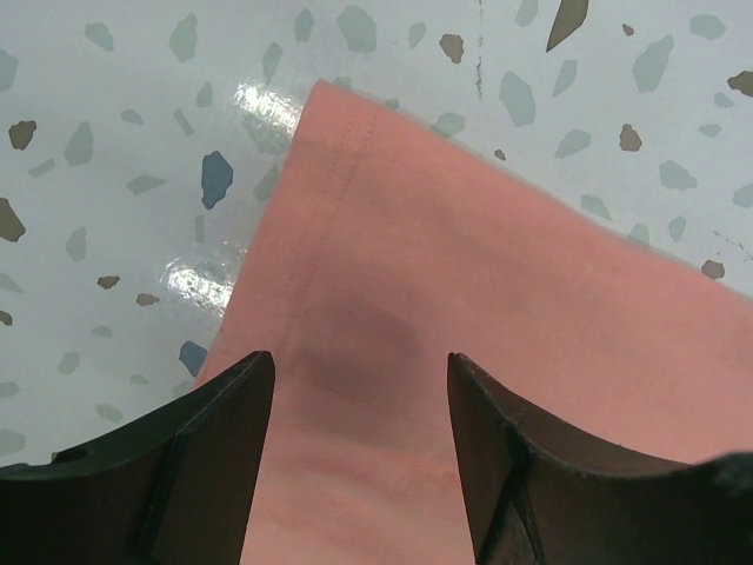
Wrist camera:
distance from fingertips to the cloth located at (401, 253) in mm?
=> 53 mm away.
